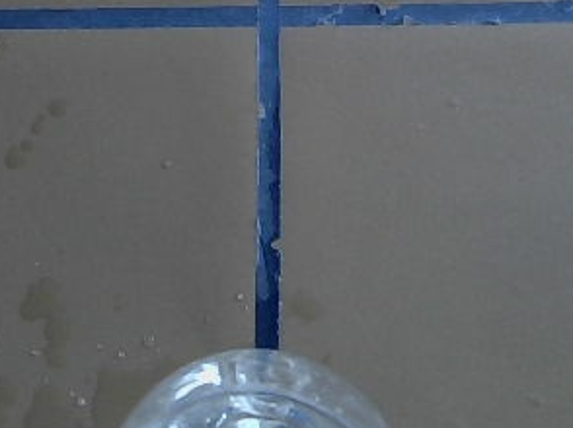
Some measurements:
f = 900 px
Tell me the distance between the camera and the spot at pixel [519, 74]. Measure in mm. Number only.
401

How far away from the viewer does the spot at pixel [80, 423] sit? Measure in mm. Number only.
375

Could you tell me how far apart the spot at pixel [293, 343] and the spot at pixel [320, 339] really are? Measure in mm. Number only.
11

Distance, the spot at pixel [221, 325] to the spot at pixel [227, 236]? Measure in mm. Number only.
38

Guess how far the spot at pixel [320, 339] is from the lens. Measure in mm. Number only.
382

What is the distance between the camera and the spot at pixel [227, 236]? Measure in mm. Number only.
388

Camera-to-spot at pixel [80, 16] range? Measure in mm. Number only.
401

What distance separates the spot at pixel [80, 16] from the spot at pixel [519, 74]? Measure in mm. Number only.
197

